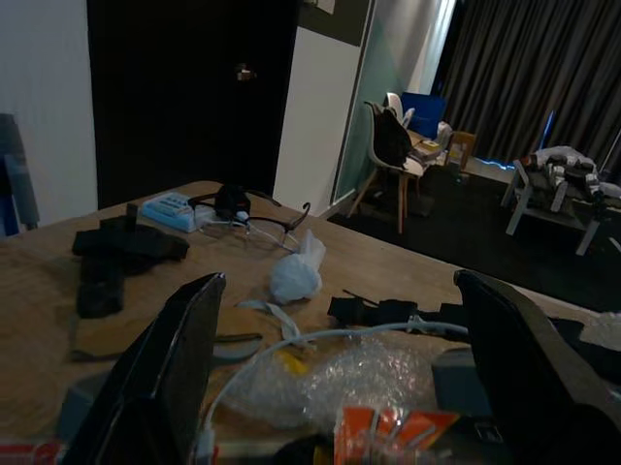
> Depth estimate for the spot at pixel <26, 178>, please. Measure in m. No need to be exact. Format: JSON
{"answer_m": 0.70}
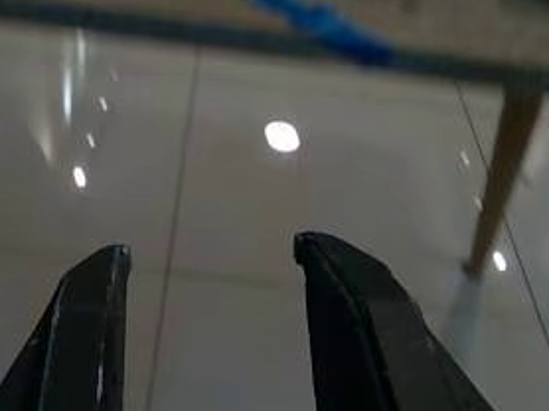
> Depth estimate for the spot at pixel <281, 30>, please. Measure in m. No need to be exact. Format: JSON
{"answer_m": 0.36}
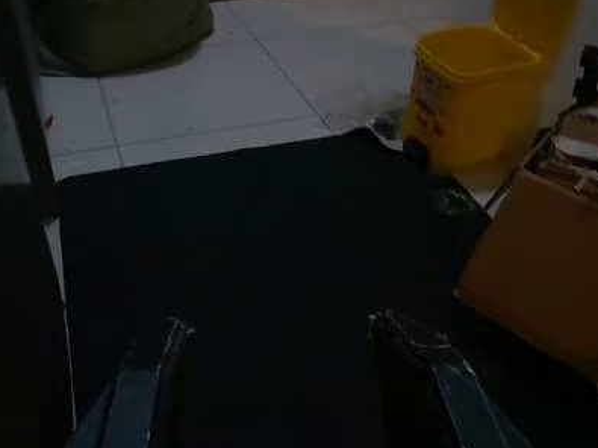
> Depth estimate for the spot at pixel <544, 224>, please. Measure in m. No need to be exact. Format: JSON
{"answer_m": 0.97}
